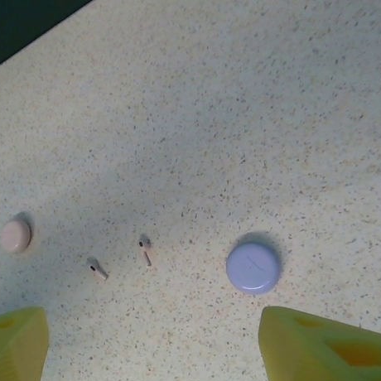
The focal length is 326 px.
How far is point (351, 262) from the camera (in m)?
0.278
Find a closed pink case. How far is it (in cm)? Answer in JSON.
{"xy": [15, 236], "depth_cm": 45.1}
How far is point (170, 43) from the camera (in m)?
0.420
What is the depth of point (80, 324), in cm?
39.3
